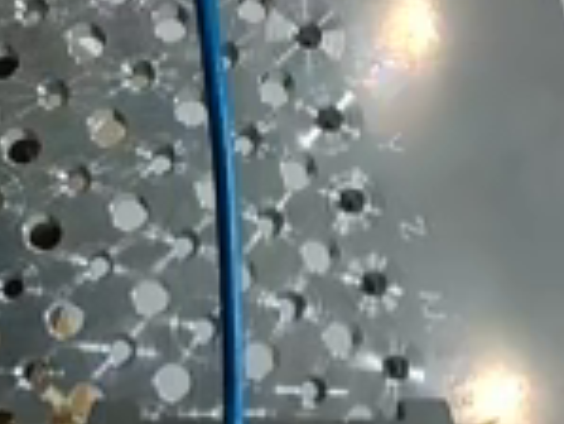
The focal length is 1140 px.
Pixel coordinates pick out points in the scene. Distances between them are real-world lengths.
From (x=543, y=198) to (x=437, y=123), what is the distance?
3.1 cm

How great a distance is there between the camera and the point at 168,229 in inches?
10.14

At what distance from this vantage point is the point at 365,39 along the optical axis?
27.2 cm

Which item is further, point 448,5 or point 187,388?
point 448,5

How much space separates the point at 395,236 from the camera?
10.44 inches

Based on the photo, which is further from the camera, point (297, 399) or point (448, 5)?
point (448, 5)

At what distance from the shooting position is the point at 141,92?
262mm

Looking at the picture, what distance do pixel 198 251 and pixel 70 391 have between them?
4.3 cm

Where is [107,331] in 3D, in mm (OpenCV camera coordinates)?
(-39, 27, 253)

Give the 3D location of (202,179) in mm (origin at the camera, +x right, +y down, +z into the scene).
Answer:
(-18, -7, 260)

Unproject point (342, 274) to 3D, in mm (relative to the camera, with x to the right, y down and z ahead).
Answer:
(14, 14, 262)

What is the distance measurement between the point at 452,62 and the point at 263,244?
63 millimetres

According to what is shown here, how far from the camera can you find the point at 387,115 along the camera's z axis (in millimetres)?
270

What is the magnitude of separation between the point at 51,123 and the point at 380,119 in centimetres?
7.6

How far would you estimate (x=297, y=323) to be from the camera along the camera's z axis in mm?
259

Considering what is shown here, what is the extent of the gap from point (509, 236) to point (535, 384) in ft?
0.115

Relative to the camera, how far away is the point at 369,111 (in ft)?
0.883

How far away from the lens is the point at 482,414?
0.262 meters

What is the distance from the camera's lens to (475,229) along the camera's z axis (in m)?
0.268
